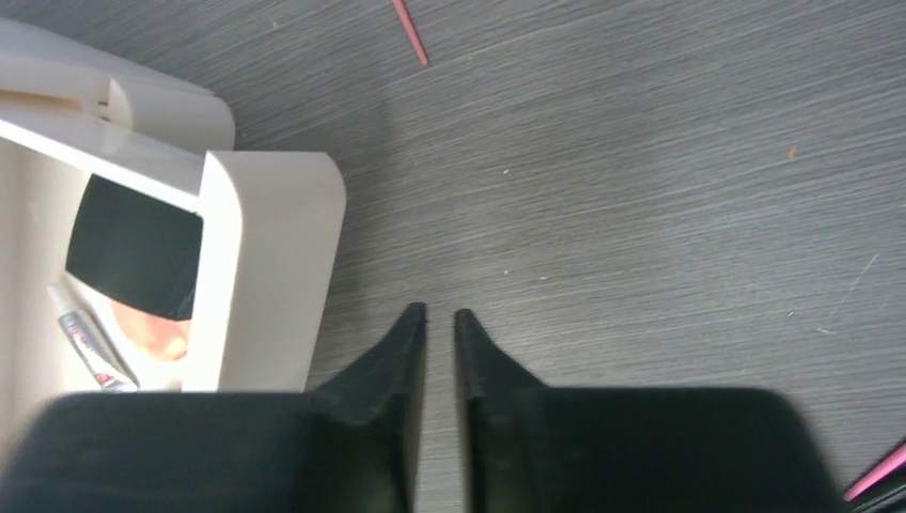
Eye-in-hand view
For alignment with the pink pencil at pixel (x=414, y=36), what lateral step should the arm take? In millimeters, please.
15 mm to the left.
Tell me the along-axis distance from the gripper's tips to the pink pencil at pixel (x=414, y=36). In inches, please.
7.1 in.
